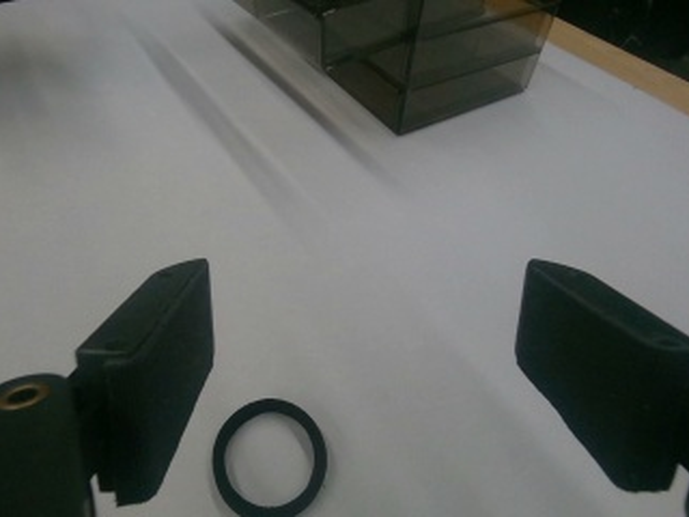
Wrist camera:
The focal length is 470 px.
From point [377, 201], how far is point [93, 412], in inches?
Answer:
9.7 in.
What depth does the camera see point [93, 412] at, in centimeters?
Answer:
6.3 cm.
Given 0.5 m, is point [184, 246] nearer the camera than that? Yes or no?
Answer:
Yes.
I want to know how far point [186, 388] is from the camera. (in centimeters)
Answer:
8.1 cm.
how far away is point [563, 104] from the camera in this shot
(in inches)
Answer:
15.2 in.
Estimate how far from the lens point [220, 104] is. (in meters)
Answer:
0.355 m.
